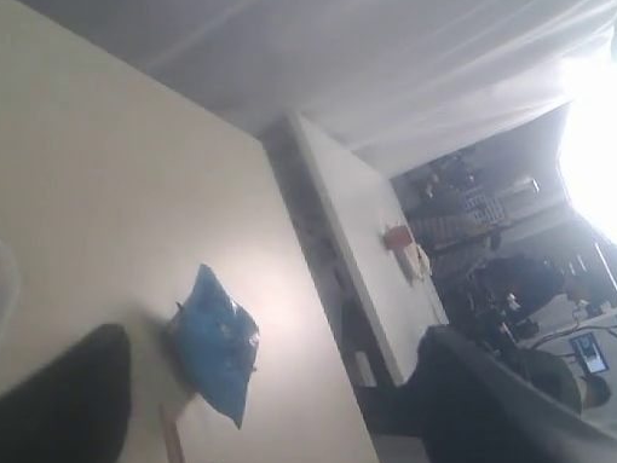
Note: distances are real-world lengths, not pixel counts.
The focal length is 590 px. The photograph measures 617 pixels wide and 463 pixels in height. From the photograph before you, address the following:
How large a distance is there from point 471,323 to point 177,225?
4.181ft

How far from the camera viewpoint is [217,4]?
102.9 cm

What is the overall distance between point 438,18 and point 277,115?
0.438 m

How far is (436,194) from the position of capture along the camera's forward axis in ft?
11.048

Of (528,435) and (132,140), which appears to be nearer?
(528,435)

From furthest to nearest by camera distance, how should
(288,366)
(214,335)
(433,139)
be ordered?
(433,139) → (288,366) → (214,335)

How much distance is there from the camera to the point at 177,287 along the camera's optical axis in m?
0.602

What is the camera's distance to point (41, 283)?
429 mm

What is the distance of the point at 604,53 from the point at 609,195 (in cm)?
52.2

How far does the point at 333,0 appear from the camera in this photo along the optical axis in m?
1.156

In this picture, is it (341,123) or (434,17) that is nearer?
(434,17)

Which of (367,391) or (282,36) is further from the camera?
(367,391)

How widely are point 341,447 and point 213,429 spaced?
0.332 meters

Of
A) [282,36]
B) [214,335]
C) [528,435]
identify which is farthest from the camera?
[282,36]

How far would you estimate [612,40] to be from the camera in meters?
1.921

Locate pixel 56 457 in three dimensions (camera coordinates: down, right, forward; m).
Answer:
(0.031, -0.034, 0.081)

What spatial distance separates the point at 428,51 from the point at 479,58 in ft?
0.795

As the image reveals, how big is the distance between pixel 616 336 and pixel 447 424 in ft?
6.548

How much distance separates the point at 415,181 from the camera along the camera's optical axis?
337.4 cm

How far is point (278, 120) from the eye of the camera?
153.3 cm

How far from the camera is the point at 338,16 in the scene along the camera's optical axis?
120.7 centimetres

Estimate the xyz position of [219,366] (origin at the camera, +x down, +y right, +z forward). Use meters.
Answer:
(0.119, -0.078, 0.522)

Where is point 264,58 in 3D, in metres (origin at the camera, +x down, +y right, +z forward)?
(-0.362, -0.092, 1.236)
